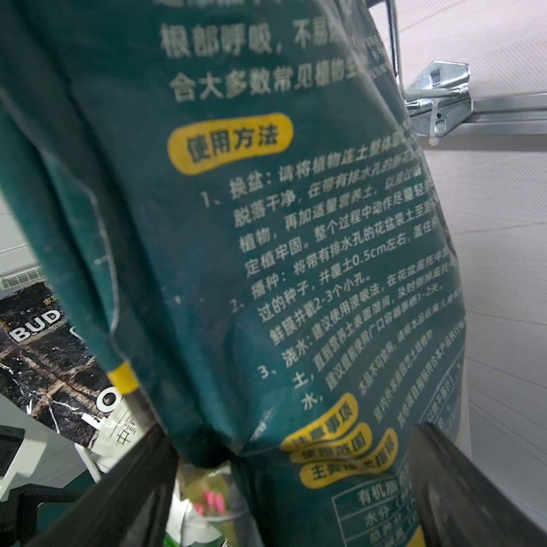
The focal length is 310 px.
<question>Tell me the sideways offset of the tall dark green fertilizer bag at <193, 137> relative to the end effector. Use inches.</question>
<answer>left 0.8</answer>
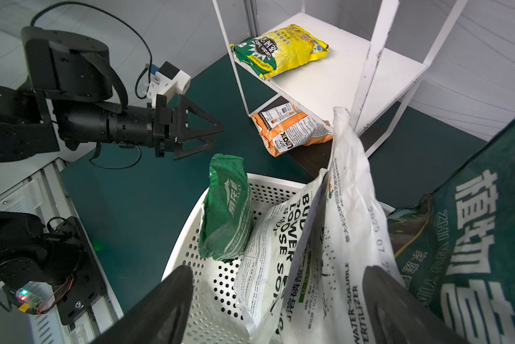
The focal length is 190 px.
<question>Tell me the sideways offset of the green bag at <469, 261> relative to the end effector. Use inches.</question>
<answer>right 4.6</answer>
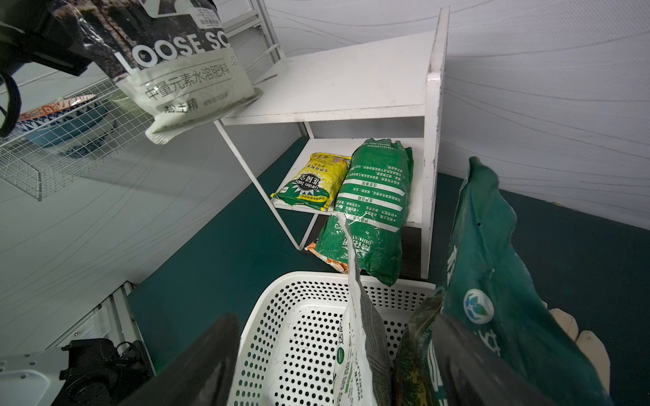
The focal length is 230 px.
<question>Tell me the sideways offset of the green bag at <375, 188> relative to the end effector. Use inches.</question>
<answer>right 2.6</answer>
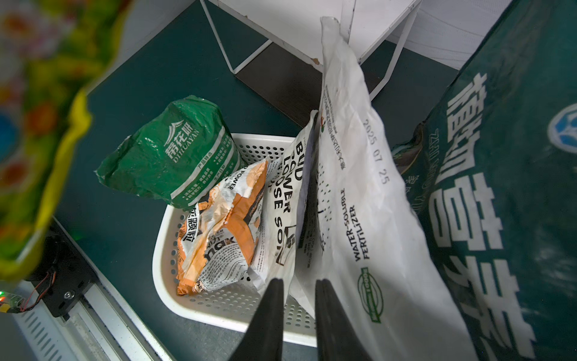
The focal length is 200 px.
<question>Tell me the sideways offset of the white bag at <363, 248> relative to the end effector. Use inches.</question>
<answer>right 1.5</answer>
